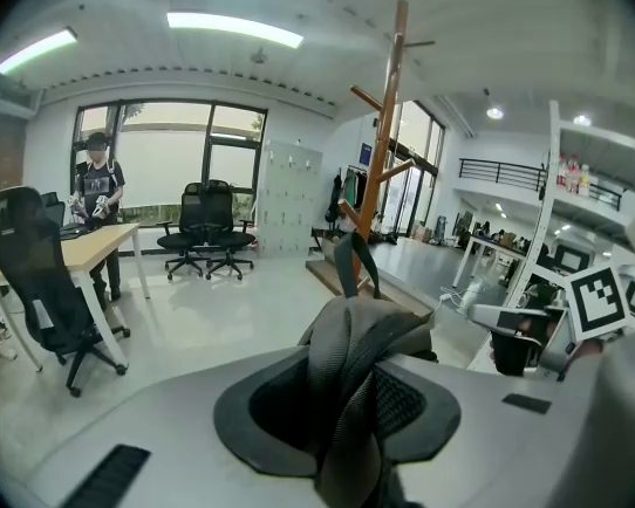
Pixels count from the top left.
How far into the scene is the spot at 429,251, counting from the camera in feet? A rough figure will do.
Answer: 13
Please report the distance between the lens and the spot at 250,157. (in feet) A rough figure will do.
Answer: 9
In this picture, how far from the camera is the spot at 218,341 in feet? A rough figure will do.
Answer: 4
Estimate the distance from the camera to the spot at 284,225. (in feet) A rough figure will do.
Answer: 9
